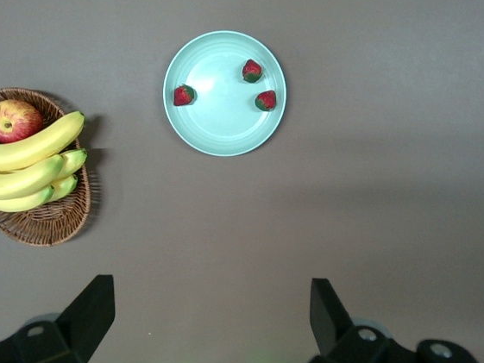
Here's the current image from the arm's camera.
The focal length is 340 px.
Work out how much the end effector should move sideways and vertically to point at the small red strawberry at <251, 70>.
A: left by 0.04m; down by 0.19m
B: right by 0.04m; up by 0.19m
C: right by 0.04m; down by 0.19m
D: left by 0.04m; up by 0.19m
B
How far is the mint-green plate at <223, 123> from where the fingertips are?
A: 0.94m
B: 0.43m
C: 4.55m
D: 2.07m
B
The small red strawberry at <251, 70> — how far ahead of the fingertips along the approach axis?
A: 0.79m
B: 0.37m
B
